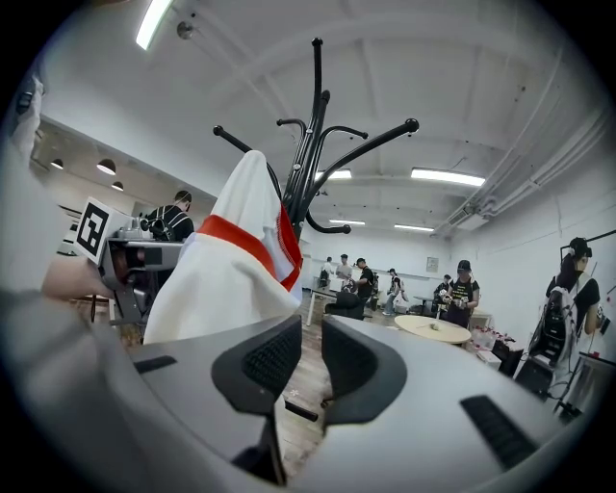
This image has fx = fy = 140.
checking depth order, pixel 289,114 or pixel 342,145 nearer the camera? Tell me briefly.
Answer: Weighing pixel 289,114 against pixel 342,145 for camera distance, the nearer is pixel 289,114.
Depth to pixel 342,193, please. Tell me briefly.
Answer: The range from the camera to pixel 342,193 is 13.7 ft.
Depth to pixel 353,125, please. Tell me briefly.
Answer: Looking through the camera, pixel 353,125 is about 6.8 ft away.
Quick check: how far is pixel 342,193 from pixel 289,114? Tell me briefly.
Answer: In the real scene, pixel 342,193 and pixel 289,114 are separated by 8.5 ft, point to point.
